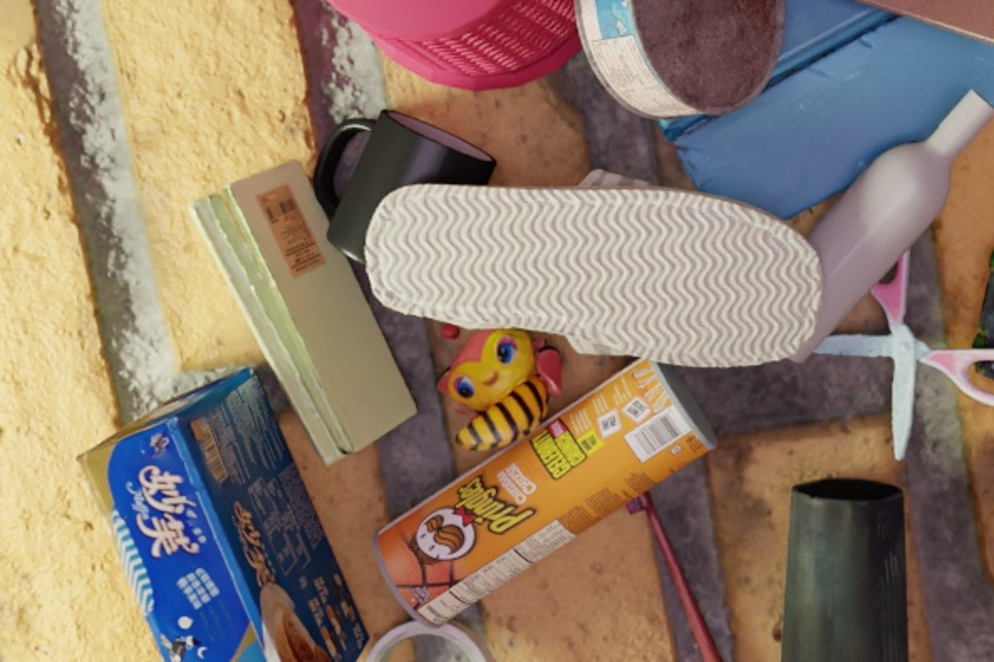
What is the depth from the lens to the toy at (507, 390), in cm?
97.4
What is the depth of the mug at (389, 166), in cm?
96.6
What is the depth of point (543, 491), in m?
0.94
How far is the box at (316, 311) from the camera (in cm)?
97.4
